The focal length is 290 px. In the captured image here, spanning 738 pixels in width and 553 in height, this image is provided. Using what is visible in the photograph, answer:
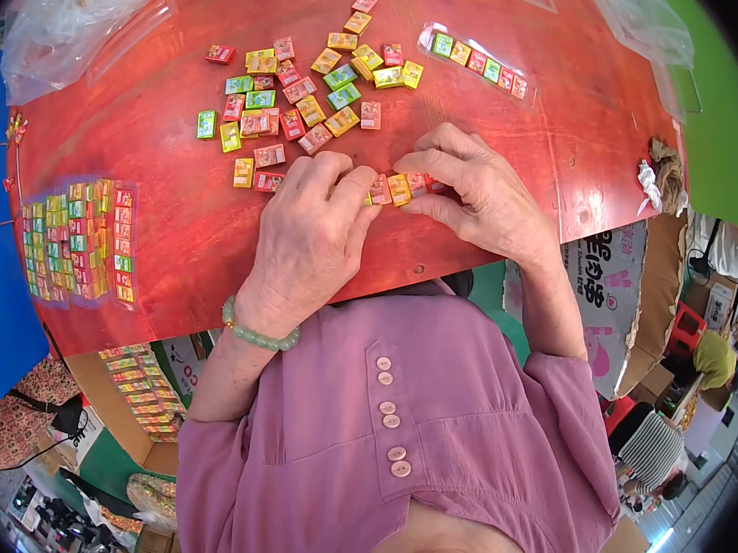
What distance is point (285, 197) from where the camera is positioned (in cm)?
18.4

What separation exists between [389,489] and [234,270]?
22.0 centimetres

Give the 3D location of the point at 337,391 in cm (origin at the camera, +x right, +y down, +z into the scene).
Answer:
(-2.4, 9.0, 20.9)

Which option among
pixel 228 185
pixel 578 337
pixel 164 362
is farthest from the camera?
pixel 164 362

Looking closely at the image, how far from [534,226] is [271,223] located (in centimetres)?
19.4

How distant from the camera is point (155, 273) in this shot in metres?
0.231

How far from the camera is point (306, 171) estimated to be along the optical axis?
18.7cm

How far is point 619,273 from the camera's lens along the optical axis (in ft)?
1.545

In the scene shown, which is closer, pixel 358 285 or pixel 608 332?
pixel 358 285

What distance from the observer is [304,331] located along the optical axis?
0.838 ft

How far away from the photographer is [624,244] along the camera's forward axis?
0.437m

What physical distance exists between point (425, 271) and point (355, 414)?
5.62 inches

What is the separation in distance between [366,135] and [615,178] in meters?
0.352

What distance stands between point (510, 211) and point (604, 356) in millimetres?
695

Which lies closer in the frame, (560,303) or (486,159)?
(486,159)

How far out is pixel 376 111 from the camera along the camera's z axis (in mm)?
210

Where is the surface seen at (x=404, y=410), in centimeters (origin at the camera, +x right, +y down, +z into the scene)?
(2.9, 10.5, 20.6)

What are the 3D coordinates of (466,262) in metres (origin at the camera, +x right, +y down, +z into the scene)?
(0.096, -0.014, 0.272)

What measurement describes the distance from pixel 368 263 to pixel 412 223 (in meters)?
0.053

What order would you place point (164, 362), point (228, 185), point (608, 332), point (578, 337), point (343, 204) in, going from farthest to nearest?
point (608, 332), point (164, 362), point (578, 337), point (228, 185), point (343, 204)

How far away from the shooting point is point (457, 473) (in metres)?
0.149

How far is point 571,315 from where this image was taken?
24.4 centimetres
